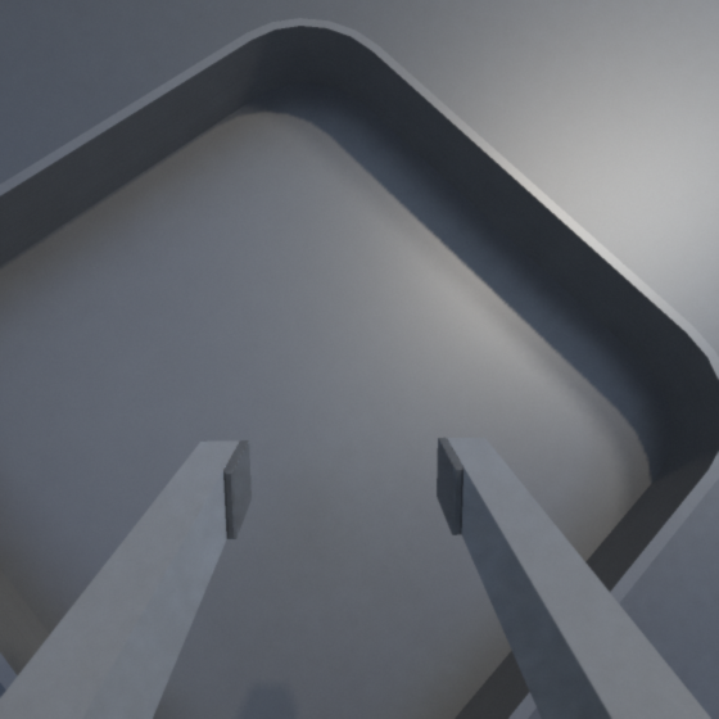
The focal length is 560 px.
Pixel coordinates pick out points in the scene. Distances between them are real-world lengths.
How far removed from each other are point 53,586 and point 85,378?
7.3 centimetres

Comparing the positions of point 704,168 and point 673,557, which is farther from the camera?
point 704,168

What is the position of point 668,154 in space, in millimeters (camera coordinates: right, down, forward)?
(150, -100, 271)

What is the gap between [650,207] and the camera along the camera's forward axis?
0.26 metres

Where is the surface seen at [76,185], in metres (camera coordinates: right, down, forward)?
(-0.111, -0.068, 0.218)

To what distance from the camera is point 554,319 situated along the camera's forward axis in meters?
0.23

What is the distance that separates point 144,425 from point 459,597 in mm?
131

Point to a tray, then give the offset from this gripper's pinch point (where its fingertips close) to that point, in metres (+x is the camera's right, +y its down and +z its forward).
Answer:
[342, 360], offset (-0.003, -0.025, 0.092)

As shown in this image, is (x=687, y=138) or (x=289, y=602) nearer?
(x=289, y=602)

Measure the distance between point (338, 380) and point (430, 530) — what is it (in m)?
0.07

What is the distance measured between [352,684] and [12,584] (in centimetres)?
12.0

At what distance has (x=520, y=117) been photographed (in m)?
0.27

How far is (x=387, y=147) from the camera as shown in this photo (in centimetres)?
25.4

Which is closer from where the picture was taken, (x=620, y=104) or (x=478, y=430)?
(x=478, y=430)

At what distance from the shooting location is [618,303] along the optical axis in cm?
22.1

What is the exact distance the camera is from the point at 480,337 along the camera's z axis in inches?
9.04

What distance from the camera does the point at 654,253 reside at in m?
0.25

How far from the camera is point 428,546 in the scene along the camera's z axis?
0.20 meters
